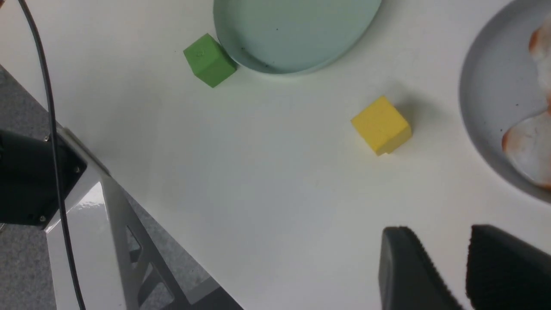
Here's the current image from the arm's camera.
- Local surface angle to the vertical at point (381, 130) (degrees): 89
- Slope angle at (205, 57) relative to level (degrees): 3
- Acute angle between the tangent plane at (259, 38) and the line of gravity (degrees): 90
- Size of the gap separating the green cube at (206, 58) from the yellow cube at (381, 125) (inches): 6.0
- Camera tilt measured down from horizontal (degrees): 63
